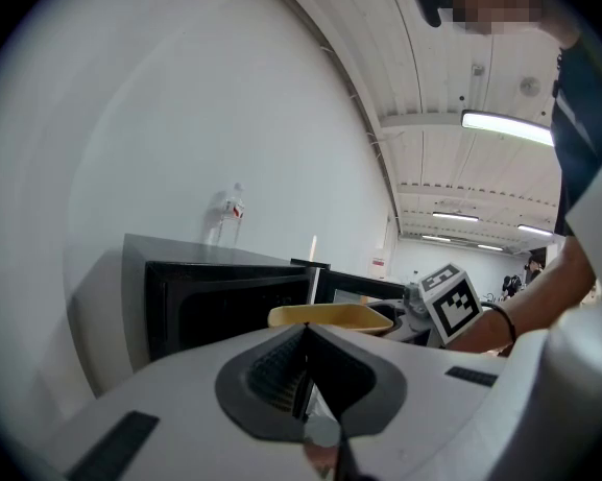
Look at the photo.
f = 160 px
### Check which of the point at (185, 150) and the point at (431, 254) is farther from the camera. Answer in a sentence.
That's the point at (431, 254).

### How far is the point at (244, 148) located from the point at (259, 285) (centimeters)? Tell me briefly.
approx 55.9 cm

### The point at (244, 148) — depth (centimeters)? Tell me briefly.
Around 55.4 cm.

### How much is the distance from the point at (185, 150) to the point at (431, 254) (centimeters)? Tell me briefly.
Just about 554.4 cm.

